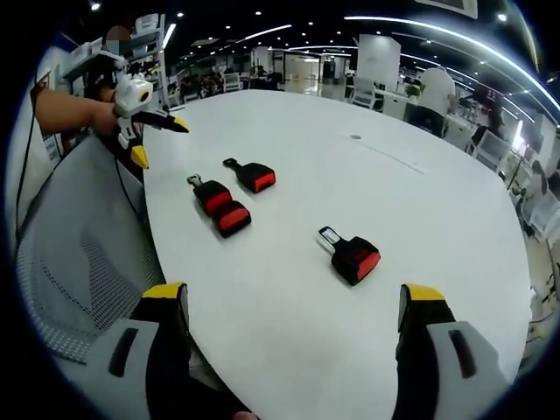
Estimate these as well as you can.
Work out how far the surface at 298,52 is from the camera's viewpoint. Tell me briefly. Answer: Maybe 431.7 cm.
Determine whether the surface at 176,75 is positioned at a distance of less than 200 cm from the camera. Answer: no
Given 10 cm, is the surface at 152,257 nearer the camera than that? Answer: no
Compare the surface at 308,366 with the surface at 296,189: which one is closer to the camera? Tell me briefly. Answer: The surface at 308,366 is closest.
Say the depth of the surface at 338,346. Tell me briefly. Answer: The camera is 15.8 cm from the surface at 338,346.
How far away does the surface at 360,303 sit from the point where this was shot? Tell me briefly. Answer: About 19.6 cm.
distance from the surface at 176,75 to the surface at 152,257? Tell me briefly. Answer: About 574.0 cm, straight-line.
